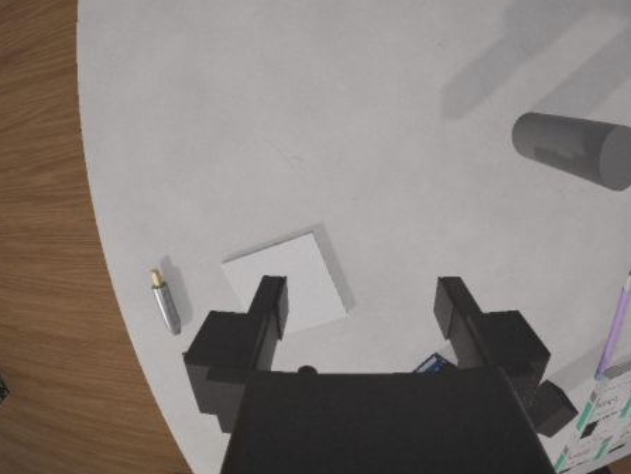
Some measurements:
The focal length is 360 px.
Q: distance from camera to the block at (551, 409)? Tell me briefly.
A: From where the picture was taken, the block at (551, 409) is about 22.9 cm away.
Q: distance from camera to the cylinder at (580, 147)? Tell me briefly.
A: From where the picture was taken, the cylinder at (580, 147) is about 12.0 cm away.
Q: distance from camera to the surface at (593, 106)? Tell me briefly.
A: From where the picture was taken, the surface at (593, 106) is about 17.1 cm away.
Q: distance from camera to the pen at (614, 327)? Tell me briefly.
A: From where the picture was taken, the pen at (614, 327) is about 22.8 cm away.
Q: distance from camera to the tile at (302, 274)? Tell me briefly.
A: From where the picture was taken, the tile at (302, 274) is about 21.3 cm away.
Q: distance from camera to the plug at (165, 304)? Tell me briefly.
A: From where the picture was taken, the plug at (165, 304) is about 22.0 cm away.
